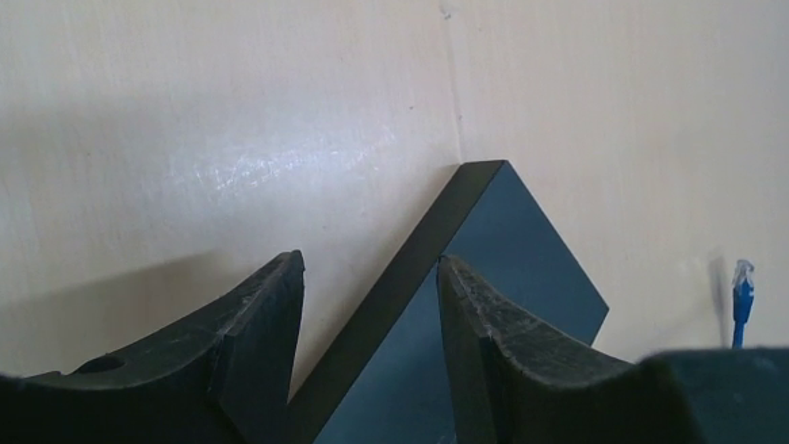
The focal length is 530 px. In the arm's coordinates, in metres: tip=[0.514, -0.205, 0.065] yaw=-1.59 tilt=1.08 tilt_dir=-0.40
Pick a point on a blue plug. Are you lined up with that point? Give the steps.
Blue plug: at (743, 279)
Going straight down, the gripper lands at: (305, 259)
Offset right in the picture ≈ 0.324 m
Offset up in the picture ≈ -0.021 m
Picture right, in the arm's axes = (cos(yaw), sin(yaw)) = (cos(-1.59), sin(-1.59)) = (-0.019, -1.000)
Picture up, in the arm's axes = (-sin(yaw), cos(yaw)) = (1.000, -0.019)
Move = offset right × picture right + offset up × picture up = 0.324 × (-0.019, -1.000) + (-0.021) × (1.000, -0.019) = (-0.027, -0.324) m
Goal = tip + move = (0.514, -0.205) + (-0.027, -0.324) = (0.487, -0.529) m
Distance to move = √((-0.027)² + (-0.324)²) = 0.325 m
Lined up (within 0.02 m)? 0.325 ≥ 0.02, so no
